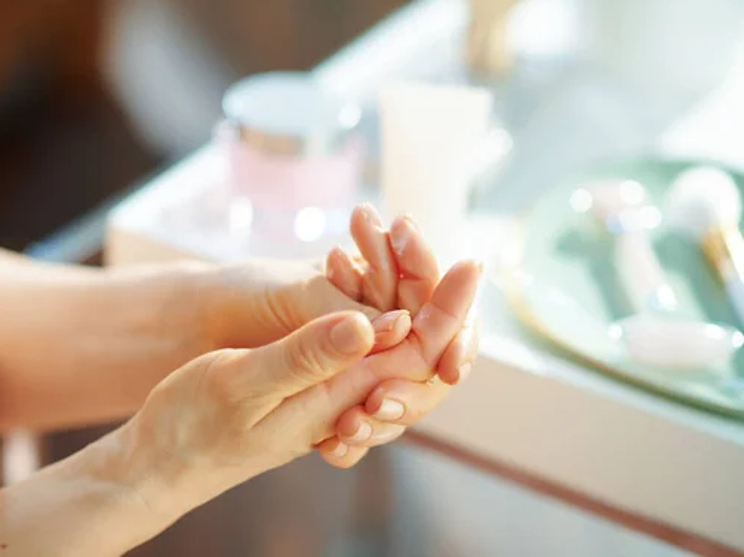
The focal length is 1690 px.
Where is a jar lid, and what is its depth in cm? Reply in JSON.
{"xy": [288, 113], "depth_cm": 96.5}
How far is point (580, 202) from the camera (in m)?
0.969
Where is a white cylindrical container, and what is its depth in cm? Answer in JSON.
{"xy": [432, 157], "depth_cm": 92.6}
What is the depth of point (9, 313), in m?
0.892
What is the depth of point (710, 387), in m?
0.834
